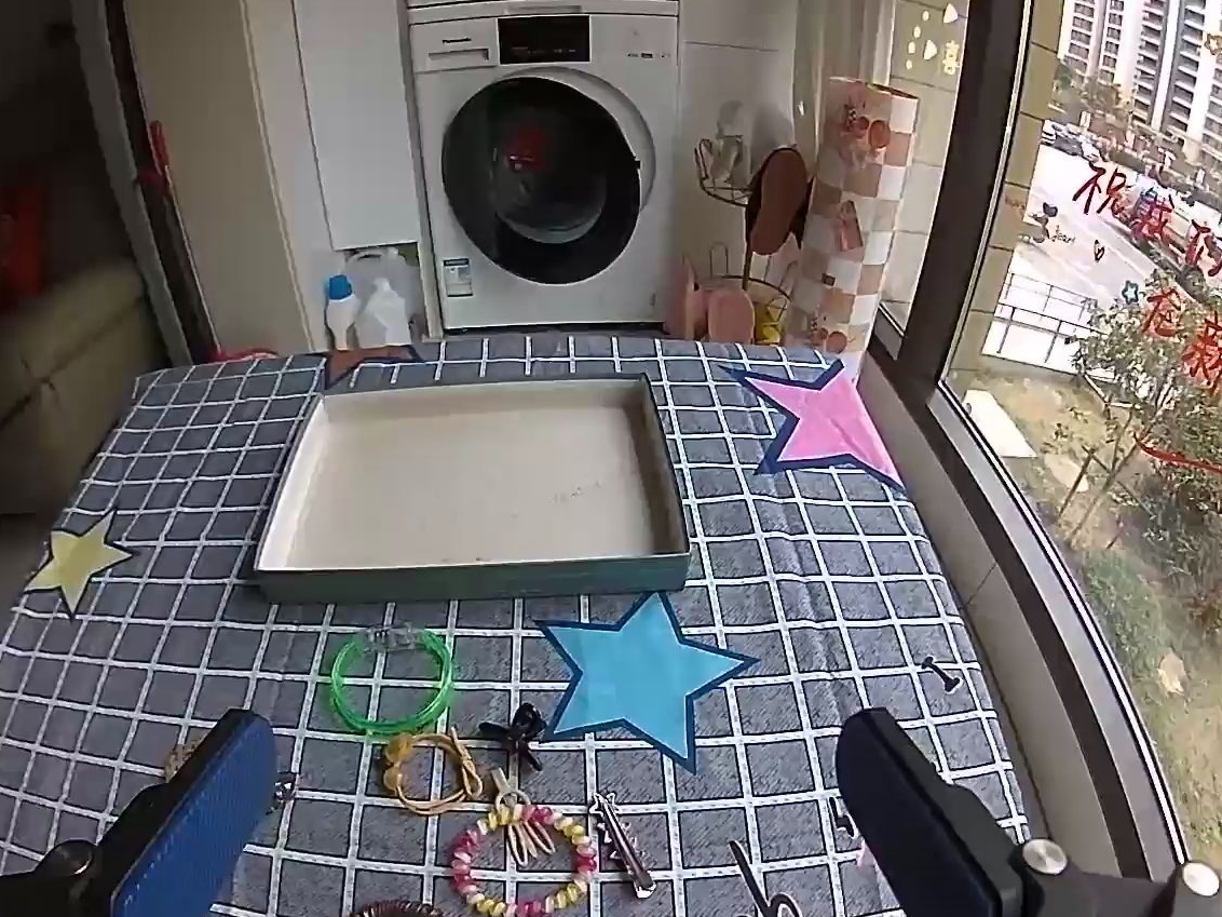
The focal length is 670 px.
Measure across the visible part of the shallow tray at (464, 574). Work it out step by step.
True size ≈ 30.7 cm
Edges: (278, 485), (674, 478)
Apparent size = √((674 − 278)² + (485 − 478)²) = 396 px
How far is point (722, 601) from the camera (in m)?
0.433
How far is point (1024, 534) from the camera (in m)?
0.953
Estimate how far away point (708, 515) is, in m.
0.488
